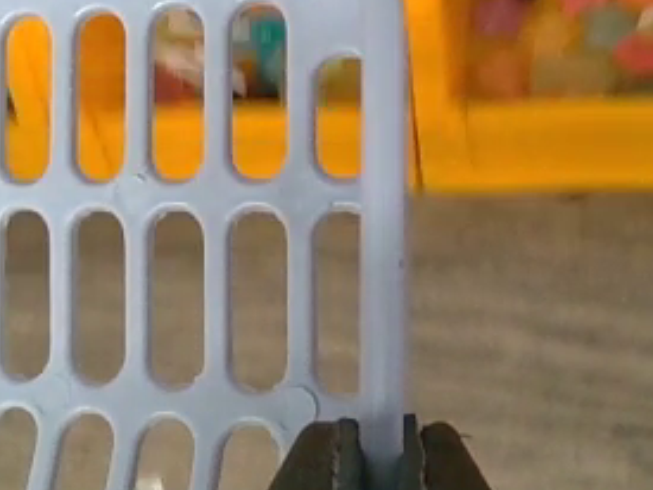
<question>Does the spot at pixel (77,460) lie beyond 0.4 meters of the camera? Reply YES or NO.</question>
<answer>NO</answer>
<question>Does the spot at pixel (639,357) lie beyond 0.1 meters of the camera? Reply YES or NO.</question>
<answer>YES</answer>
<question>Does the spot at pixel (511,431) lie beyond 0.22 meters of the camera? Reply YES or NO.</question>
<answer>YES</answer>
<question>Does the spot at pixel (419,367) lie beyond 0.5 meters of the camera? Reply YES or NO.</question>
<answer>NO</answer>
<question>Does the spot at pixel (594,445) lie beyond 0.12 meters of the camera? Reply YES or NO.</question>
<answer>YES</answer>
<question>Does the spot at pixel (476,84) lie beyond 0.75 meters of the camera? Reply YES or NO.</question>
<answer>NO</answer>
